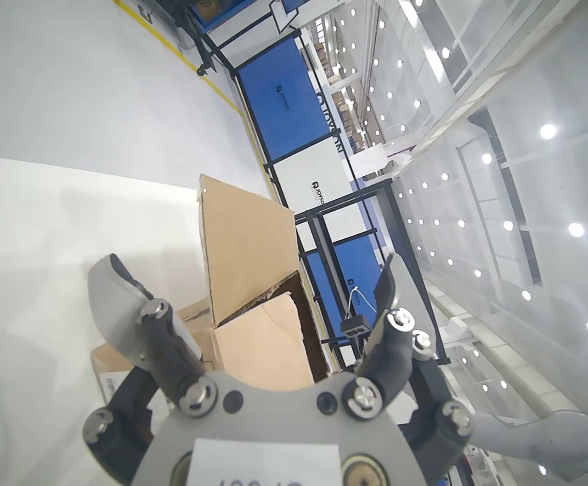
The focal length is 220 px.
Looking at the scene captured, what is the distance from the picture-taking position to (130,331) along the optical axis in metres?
0.080

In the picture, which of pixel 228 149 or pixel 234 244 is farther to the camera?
pixel 228 149

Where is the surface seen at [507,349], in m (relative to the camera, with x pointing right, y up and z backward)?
(4.532, -2.030, -4.035)

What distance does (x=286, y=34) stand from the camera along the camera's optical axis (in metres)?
2.831

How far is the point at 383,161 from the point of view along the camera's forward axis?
4674mm

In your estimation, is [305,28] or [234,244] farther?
[305,28]

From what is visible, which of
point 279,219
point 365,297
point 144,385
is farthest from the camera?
point 365,297

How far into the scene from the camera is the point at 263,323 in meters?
0.225

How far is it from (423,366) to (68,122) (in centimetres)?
135.4

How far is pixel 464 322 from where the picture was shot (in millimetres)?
4711

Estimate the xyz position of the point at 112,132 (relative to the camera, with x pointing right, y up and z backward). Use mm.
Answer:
(-838, 573, -1047)

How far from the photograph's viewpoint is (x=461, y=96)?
131.92 inches

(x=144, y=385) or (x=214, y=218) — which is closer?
(x=144, y=385)

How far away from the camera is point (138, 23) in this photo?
1476mm

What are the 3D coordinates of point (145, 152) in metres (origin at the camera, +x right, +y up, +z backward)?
(-0.763, 0.535, -1.211)

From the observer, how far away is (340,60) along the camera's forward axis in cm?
483.0

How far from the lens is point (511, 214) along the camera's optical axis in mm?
3720

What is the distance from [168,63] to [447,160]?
5.338 m

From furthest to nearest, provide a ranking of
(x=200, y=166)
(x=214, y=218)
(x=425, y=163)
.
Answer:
1. (x=425, y=163)
2. (x=200, y=166)
3. (x=214, y=218)

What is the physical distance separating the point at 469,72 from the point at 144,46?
4.540 metres

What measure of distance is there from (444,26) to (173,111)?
14.833 feet

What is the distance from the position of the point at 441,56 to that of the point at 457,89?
659mm

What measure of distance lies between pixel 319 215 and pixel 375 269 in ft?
7.028
